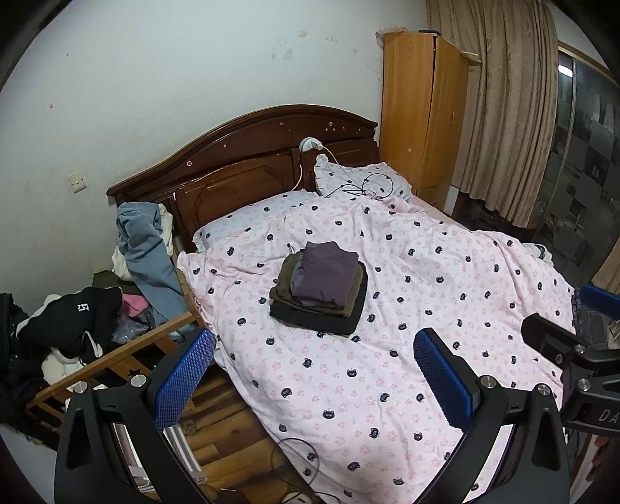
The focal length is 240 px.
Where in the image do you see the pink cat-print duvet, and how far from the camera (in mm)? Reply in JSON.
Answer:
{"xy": [446, 310], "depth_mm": 779}

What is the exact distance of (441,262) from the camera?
831 mm

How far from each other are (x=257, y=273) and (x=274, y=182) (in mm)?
562

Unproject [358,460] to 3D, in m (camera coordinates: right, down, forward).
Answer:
(0.121, 0.506, 0.433)

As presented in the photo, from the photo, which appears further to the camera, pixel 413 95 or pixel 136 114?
pixel 413 95

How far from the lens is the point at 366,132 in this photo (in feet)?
4.871

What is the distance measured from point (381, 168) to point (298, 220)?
87.8cm

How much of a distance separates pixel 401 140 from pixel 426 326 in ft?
4.352

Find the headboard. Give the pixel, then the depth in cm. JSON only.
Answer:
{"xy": [240, 155], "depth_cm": 108.8}

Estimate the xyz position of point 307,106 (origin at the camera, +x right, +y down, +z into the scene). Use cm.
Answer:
(-1.4, -87.5, 113.8)

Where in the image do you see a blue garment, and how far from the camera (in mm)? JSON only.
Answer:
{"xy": [143, 248], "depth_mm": 727}

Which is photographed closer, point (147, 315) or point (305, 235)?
point (147, 315)

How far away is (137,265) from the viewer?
722mm

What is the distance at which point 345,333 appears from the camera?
28.66 inches

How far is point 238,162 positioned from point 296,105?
0.459 metres

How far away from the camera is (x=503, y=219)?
1.597 m

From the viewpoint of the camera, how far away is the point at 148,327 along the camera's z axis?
65.3 cm

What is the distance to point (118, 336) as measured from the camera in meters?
0.575

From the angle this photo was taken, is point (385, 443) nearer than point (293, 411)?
Yes

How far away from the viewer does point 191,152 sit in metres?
0.943
